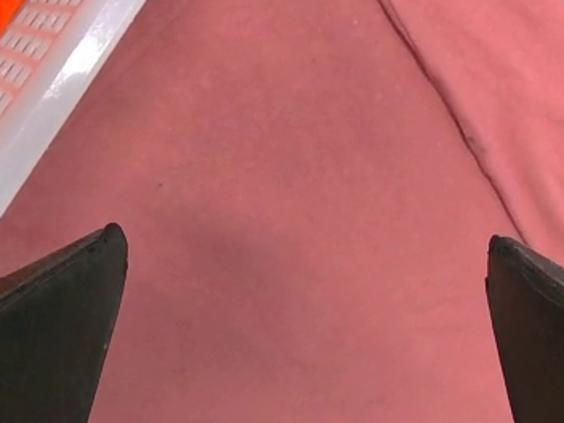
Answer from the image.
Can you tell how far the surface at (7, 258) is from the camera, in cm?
roughly 28.8 cm

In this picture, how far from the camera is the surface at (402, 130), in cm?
roughly 34.9 cm

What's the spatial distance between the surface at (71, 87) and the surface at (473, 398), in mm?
roughly 317 mm

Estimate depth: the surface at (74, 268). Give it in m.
roughly 0.125 m

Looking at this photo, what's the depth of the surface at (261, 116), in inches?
roughly 12.5 in

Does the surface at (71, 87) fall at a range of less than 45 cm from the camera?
yes

